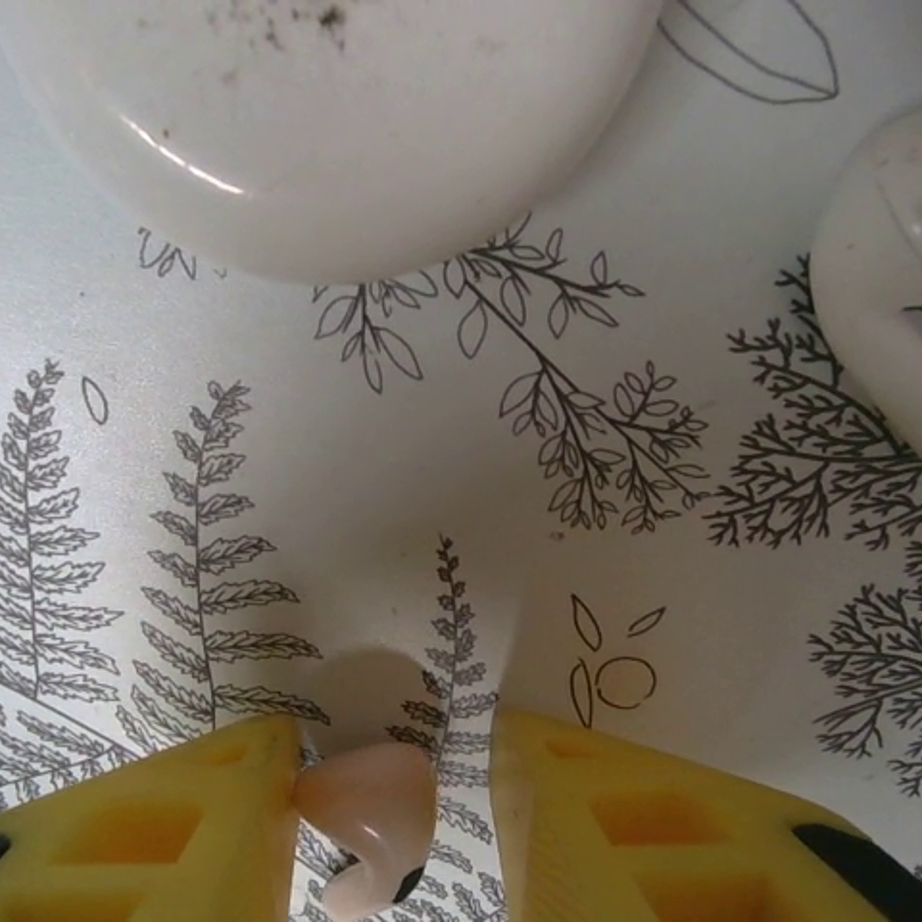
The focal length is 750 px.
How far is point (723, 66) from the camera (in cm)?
6.4
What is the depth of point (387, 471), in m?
0.08
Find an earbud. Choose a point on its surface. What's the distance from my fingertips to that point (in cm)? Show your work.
Where the fingertips would meet: pixel (395, 746), depth ≈ 9.3 cm
Earbud: pixel (907, 229), depth ≈ 6.2 cm
Ahead = object depth - fingertip depth = 6.2 - 9.3 = -3.1 cm
Right of the fingertips ≈ 4.3 cm
Down from the fingertips ≈ -5.5 cm
Distance = √(ahead² + right² + down²) = √((-3.1)² + 4.3² + (-5.5)²) = 7.6 cm
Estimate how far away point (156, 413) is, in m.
0.08
